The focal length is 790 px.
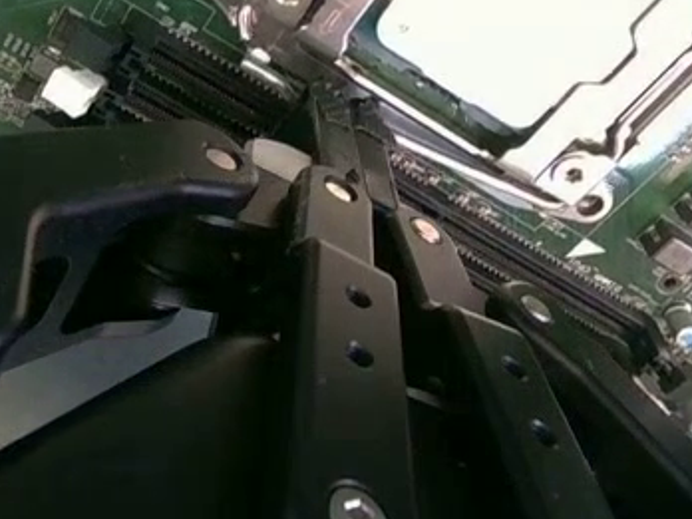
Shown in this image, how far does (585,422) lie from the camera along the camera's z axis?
107 mm

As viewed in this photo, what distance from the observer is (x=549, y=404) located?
3.70 inches

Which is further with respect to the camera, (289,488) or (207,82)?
(207,82)

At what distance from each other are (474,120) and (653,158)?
40 millimetres

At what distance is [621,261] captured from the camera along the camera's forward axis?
0.19m

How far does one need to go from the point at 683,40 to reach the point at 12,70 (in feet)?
0.42

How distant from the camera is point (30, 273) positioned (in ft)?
0.25

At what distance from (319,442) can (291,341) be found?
0.02 metres

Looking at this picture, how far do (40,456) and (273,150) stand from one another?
7.3 centimetres

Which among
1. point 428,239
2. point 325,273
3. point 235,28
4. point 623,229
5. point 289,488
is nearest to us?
point 289,488

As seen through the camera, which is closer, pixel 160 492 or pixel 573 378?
pixel 160 492

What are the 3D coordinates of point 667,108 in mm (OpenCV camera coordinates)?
(62, -29, 156)

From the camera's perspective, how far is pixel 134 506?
0.06 metres

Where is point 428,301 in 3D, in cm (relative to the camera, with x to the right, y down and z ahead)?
(1.1, 0.5, 10.8)

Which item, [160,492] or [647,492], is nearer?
[160,492]

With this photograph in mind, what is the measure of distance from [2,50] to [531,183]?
111 mm

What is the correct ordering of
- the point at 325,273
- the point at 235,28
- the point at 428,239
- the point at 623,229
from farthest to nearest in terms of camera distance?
the point at 623,229
the point at 235,28
the point at 428,239
the point at 325,273

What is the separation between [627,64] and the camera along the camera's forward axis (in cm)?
14.9

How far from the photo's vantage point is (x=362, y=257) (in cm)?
10.5

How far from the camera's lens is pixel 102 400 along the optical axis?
72 mm

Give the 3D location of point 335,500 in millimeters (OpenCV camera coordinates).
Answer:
(-1, 19, 66)

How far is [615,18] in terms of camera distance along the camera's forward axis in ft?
0.47

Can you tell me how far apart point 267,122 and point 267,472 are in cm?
9.8
